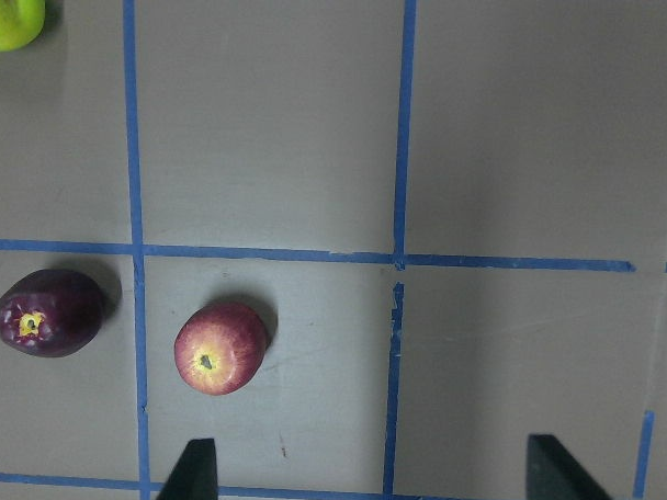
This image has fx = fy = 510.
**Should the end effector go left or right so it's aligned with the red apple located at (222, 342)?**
Left.

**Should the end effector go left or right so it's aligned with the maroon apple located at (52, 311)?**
Left.

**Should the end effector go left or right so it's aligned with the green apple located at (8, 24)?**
Left.

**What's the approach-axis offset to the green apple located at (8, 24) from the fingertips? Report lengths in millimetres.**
260 millimetres.

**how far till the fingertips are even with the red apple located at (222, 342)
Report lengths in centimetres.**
25.1 centimetres.

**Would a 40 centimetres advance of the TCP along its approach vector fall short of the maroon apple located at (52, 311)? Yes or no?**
No.

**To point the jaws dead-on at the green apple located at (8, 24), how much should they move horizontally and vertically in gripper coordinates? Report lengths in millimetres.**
Left 266 millimetres, up 218 millimetres.

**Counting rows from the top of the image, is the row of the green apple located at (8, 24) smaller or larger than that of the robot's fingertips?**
Smaller.

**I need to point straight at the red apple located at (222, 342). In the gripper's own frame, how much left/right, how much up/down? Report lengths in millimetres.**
Left 101 millimetres, down 34 millimetres.

